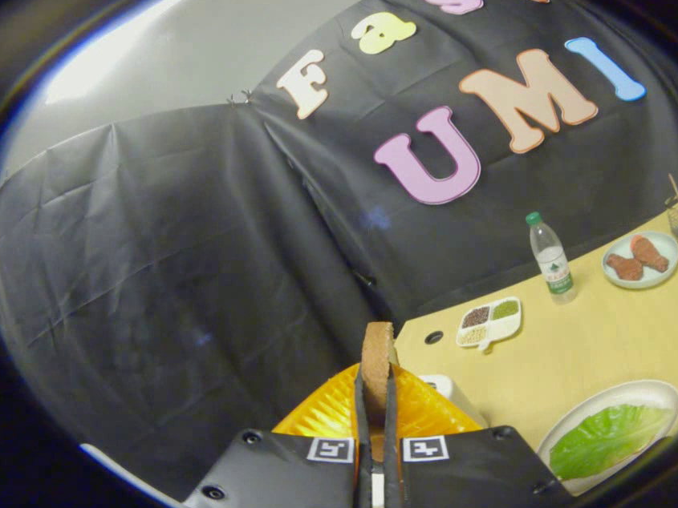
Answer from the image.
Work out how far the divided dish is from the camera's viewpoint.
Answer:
Approximately 53.9 centimetres
